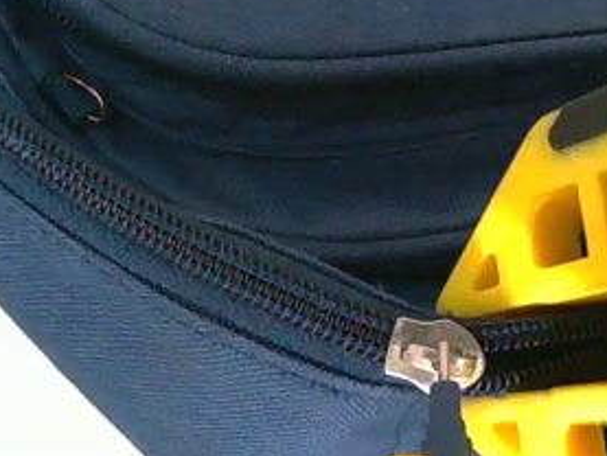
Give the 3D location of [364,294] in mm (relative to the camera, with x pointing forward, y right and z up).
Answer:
(120, 9, -9)

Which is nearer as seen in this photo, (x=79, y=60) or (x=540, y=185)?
(x=540, y=185)

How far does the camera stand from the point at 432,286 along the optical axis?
0.166 m

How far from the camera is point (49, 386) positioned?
20.6 cm

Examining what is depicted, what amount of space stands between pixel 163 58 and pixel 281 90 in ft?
0.071

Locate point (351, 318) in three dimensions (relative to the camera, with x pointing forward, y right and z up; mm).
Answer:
(119, 7, -13)

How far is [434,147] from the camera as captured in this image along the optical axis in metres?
0.172

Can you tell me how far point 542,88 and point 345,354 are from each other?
0.090 m

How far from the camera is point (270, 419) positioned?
5.29 inches

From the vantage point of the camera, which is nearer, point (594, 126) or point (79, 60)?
point (594, 126)

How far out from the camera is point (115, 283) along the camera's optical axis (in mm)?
132

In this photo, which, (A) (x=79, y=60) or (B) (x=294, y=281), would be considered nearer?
(B) (x=294, y=281)

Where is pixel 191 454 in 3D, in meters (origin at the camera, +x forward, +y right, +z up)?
(0.150, -0.019, -0.039)

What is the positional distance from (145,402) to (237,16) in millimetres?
71

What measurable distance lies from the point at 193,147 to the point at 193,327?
0.047 metres

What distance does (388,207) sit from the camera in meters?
0.165

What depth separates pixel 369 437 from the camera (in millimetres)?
131

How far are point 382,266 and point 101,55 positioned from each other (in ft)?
0.206

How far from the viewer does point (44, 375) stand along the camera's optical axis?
20.7cm

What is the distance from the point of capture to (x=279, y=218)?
0.527 feet

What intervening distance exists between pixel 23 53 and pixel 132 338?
59mm
